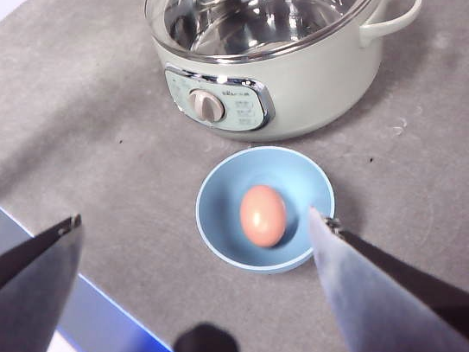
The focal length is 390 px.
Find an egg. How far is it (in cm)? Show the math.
Position in the image: (263, 204)
Edges: (263, 185), (263, 246)
Apparent size = 246 - 185 = 61 px
Actual size: about 5.7 cm
Distance from the camera = focal length * actual size / apparent size = 390 * 5.7 / 61 = 36.4 cm
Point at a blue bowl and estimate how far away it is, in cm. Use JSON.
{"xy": [282, 168], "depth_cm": 38.1}
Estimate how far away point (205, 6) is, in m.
0.478
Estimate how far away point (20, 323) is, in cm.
9.2
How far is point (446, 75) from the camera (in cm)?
43.1
